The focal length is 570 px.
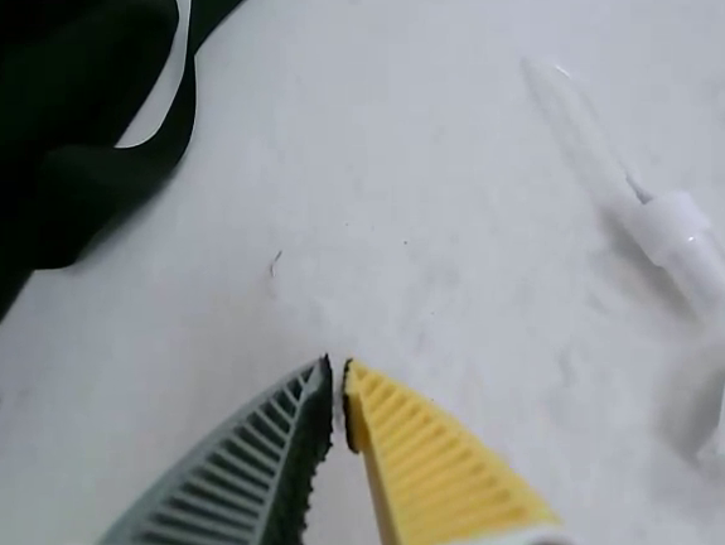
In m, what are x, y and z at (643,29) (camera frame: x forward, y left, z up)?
(0.270, -0.134, 0.116)

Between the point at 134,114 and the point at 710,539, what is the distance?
328 millimetres

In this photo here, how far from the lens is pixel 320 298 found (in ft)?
0.774

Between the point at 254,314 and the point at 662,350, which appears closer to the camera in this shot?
the point at 662,350

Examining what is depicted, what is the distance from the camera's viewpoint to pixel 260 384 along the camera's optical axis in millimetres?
223

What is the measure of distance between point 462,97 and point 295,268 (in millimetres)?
117

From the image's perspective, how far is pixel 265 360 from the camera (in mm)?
227

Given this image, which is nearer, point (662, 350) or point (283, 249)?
point (662, 350)

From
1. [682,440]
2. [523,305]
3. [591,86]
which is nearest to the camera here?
[682,440]

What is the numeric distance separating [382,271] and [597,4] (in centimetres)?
18.2

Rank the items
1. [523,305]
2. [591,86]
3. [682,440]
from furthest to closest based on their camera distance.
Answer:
[591,86], [523,305], [682,440]

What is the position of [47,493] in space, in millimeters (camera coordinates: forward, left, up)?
(221, 121, -85)

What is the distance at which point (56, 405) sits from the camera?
0.789 ft

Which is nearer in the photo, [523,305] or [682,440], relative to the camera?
[682,440]

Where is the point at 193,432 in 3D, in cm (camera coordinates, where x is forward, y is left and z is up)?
(22.0, 6.5, -6.1)

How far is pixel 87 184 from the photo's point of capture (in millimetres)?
268

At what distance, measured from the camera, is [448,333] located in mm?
215

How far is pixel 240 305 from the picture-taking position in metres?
0.244

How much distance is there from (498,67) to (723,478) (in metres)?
0.201

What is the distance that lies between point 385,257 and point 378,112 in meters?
0.086

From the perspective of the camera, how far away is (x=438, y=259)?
232mm

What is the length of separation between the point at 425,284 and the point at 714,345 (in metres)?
0.102

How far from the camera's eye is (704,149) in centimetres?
22.9
